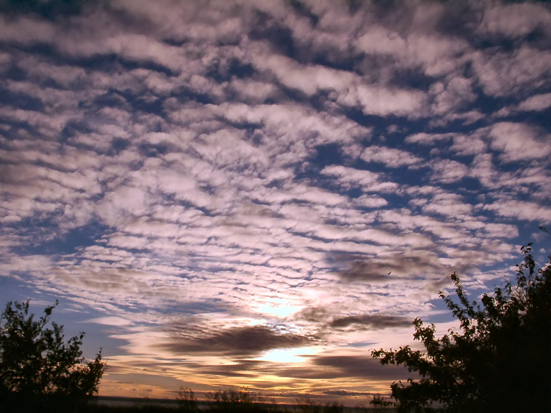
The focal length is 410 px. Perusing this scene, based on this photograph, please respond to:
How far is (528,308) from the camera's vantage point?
1483 cm

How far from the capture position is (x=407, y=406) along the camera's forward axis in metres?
17.7

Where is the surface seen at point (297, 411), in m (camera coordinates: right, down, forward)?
(1.22, 11.21, 22.16)

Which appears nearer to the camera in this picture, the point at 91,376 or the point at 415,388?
the point at 415,388

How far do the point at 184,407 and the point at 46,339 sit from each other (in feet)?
28.4

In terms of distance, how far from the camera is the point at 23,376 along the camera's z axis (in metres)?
19.7

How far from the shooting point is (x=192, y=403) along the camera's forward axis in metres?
24.3

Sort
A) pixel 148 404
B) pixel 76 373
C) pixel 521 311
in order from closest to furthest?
1. pixel 521 311
2. pixel 76 373
3. pixel 148 404

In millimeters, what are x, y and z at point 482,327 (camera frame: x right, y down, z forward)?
(8613, 5052, 16891)

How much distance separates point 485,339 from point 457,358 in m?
1.41

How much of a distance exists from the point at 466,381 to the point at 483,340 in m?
1.97

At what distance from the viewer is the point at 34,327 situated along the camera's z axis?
21344 mm

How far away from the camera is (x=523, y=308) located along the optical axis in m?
15.6

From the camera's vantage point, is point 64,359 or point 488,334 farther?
point 64,359

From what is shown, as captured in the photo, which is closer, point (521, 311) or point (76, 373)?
point (521, 311)

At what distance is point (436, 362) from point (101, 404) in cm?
2102

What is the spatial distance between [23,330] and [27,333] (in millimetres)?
371

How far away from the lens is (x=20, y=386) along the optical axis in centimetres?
1942

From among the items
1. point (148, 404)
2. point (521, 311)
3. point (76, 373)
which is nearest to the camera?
point (521, 311)

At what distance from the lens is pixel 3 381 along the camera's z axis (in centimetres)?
1941

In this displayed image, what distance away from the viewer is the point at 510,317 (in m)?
15.6

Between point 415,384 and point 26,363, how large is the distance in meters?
18.5

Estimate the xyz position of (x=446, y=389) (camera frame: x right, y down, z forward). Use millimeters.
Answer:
(7034, 7521, 16703)
